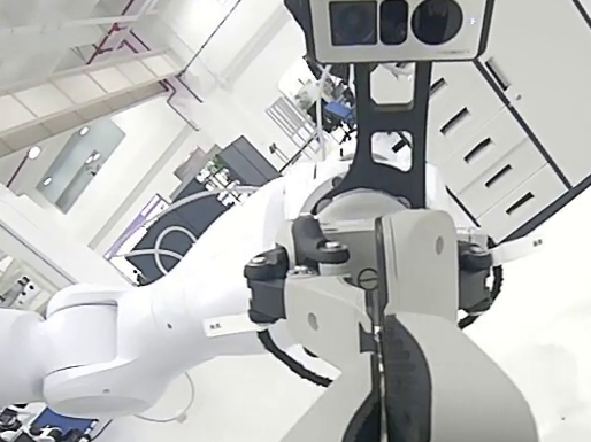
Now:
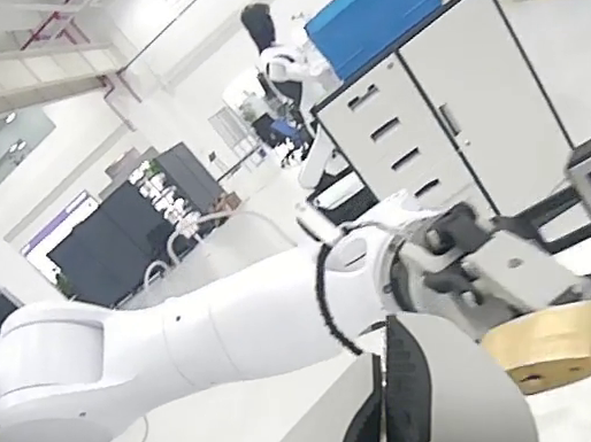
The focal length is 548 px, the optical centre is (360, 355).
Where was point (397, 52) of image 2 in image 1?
hidden
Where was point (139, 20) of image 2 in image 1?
[193, 21]
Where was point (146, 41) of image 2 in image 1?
[201, 42]
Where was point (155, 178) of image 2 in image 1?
[220, 174]
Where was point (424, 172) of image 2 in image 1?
[474, 133]
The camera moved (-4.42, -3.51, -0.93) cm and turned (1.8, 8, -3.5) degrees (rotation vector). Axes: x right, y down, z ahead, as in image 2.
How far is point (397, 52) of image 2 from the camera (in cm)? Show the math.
In image 1: hidden, so can't triangulate
Depth ≈ 182.0 cm
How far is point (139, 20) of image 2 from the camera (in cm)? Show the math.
In image 1: (193, 21)
Lens distortion: too large to triangulate
Depth ≈ 584.0 cm
